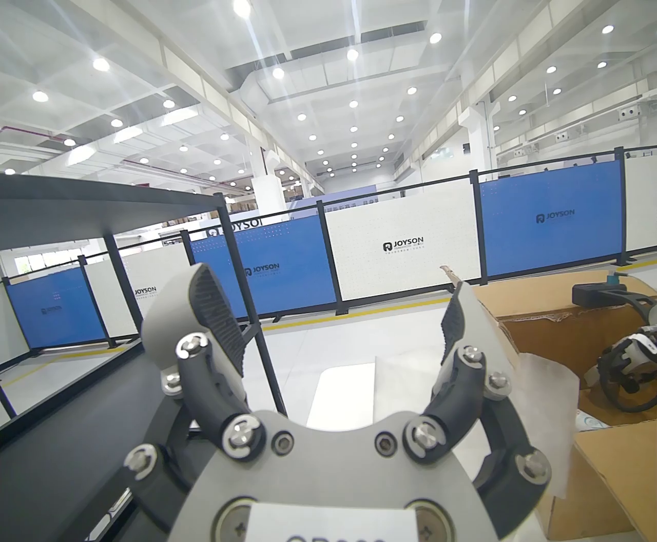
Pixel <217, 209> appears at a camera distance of 61 centimeters.
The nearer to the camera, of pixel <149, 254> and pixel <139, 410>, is pixel <139, 410>.
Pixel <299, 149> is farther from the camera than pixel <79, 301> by 405 centimeters.
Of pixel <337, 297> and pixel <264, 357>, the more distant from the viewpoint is pixel <337, 297>.
